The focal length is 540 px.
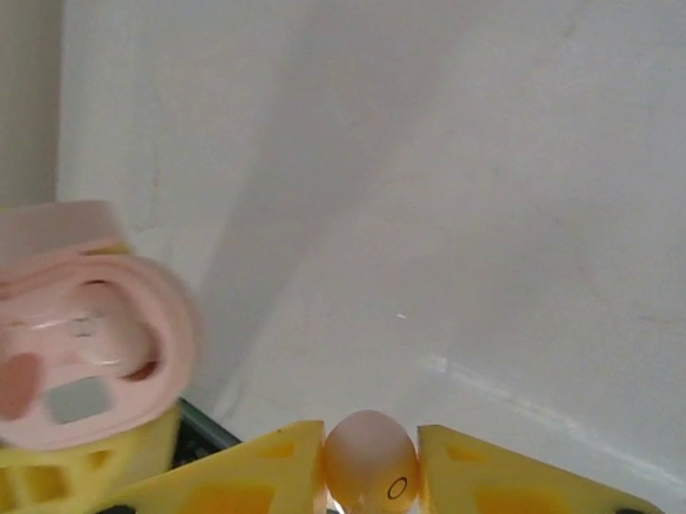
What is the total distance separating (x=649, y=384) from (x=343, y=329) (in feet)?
0.648

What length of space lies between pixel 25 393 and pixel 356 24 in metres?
0.304

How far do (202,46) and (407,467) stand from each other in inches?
17.41

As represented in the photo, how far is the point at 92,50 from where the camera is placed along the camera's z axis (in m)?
0.565

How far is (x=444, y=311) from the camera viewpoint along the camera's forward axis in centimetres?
33.2

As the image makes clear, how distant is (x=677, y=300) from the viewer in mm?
251

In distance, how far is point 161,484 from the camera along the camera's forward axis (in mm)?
70

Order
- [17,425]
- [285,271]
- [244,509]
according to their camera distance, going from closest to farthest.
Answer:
1. [244,509]
2. [17,425]
3. [285,271]

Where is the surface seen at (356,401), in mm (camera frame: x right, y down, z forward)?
(10, 103, 384)

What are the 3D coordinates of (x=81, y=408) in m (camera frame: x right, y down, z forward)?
(-0.058, 0.034, 0.122)

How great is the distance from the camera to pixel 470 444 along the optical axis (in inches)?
3.18

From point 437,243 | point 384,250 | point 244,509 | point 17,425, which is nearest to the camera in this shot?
point 244,509

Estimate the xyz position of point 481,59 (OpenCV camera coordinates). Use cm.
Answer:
(7.9, -11.2, 30.1)

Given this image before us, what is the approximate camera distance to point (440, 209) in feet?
1.075

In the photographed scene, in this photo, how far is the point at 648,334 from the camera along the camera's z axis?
260mm

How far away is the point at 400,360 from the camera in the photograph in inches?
14.06

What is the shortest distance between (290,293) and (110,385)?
29.6cm

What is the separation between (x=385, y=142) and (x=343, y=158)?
0.037 metres

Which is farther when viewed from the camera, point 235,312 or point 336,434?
point 235,312

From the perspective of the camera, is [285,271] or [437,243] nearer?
[437,243]

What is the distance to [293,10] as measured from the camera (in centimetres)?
38.7

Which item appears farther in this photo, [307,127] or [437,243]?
[307,127]

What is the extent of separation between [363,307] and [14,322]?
265mm
